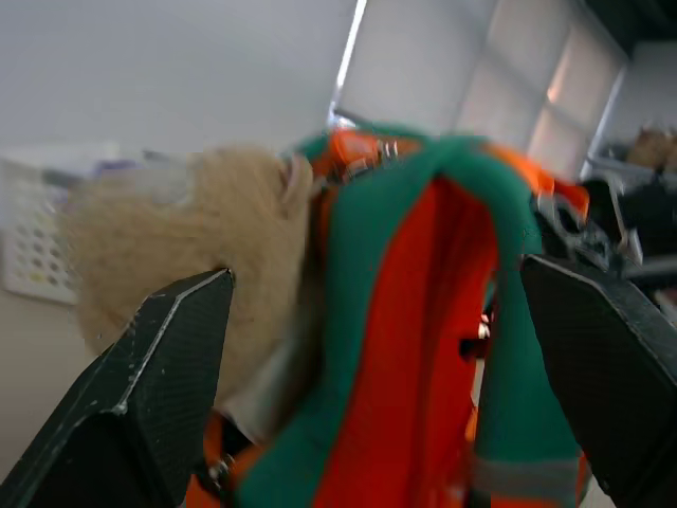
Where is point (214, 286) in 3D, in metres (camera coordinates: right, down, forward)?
(-0.027, 0.007, 0.091)

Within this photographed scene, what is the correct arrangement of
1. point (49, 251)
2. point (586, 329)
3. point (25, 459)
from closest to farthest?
point (25, 459) < point (586, 329) < point (49, 251)

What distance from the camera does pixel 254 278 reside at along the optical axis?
0.121 m

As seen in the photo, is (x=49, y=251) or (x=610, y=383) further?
(x=49, y=251)

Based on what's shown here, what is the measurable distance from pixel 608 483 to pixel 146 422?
0.075 metres

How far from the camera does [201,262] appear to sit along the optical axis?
0.357 feet

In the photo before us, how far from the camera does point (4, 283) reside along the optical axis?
0.460 meters

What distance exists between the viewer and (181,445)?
7.1cm

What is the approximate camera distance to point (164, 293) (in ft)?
0.255

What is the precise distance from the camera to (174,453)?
6.8 centimetres

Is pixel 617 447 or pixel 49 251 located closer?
pixel 617 447

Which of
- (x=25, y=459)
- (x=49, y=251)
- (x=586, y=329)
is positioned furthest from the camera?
(x=49, y=251)

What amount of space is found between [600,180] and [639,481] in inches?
6.51

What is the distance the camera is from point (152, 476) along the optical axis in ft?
0.205

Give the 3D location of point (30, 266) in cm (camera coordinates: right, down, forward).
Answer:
(-35.6, 1.2, 47.5)

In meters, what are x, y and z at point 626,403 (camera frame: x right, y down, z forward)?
(0.045, 0.023, 0.065)

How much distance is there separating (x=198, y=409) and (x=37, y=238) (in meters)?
0.490

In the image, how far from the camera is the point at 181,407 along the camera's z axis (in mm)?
70

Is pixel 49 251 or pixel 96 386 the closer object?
pixel 96 386

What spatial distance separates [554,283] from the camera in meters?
0.085

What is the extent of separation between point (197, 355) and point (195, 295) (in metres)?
0.011

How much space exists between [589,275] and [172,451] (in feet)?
0.263

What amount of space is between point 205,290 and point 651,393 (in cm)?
7.8
